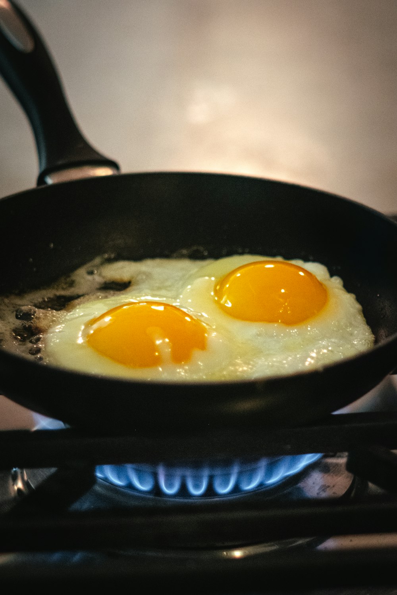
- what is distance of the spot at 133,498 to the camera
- about 27.7 cm
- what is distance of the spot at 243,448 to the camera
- about 25.7 cm
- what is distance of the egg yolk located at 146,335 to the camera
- about 30.1 cm
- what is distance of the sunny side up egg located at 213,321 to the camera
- about 33.0 cm
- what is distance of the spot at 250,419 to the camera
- about 25.2 cm
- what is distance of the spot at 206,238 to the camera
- about 39.6 cm
